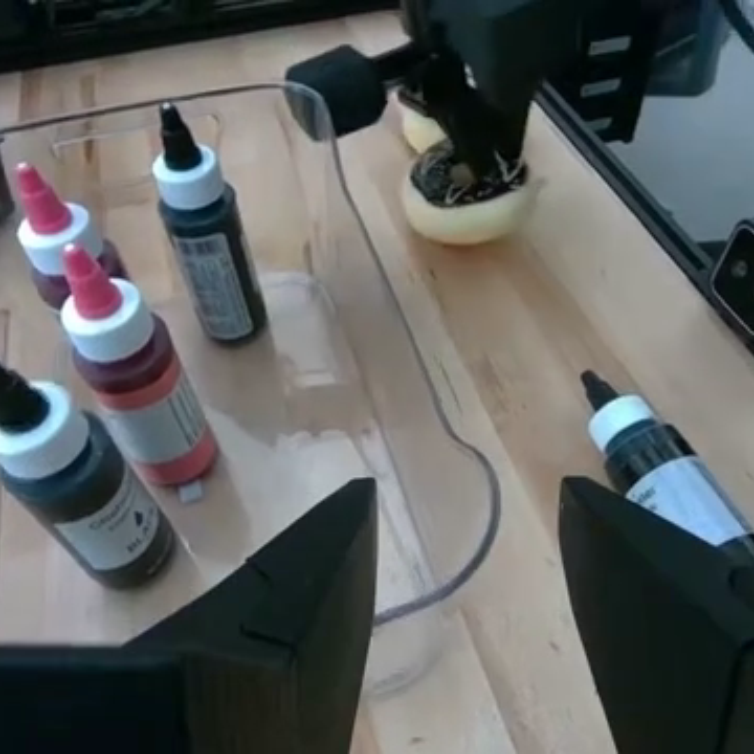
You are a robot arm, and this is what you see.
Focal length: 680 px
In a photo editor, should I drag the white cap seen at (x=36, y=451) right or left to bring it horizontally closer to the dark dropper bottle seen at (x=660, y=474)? right
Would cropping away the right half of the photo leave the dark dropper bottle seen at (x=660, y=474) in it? no
